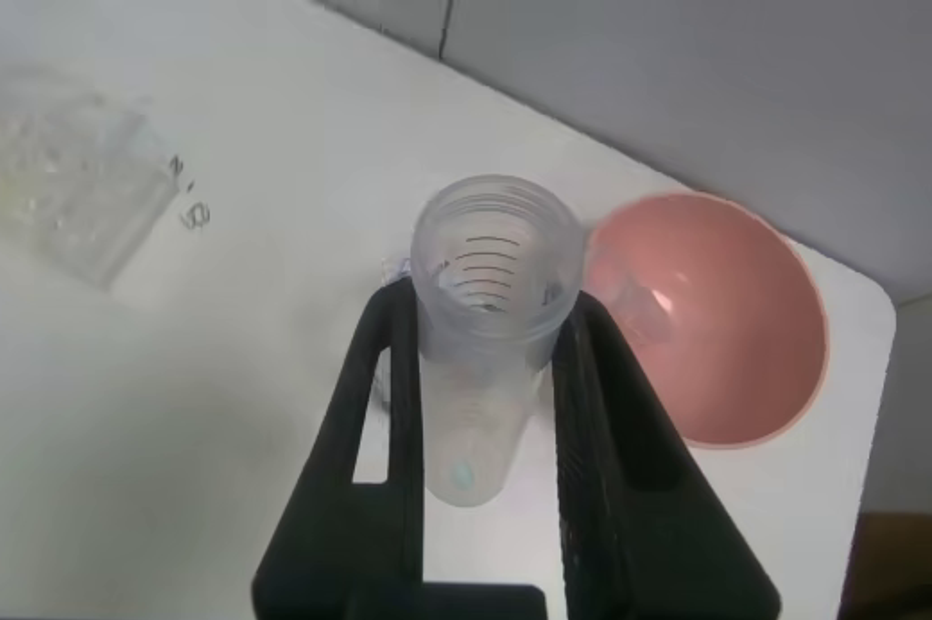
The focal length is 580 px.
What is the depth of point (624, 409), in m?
0.093
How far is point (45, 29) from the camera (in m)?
0.398
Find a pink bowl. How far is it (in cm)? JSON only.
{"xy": [699, 280], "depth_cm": 37.6}
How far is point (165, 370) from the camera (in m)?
0.341
